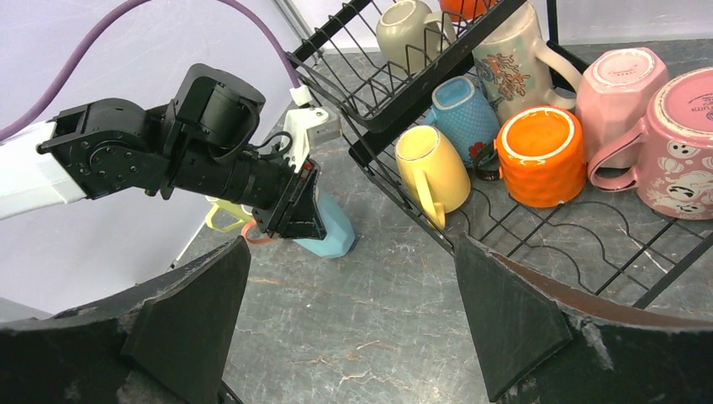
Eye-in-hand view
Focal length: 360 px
Q: Would the pink cup at (669, 176) survive a crop that discards everything to the right of the gripper?
A: No
Q: Reading the image line by line, starting at the top like a page of text, which of the pink cup at (669, 176) or the pale blue cup at (462, 115) comes earlier?
A: The pale blue cup
Q: In a photo editor, should I drag the pale blue cup at (462, 115) left or right to bring it horizontally closer to the pink cup at (669, 176)?
A: Right
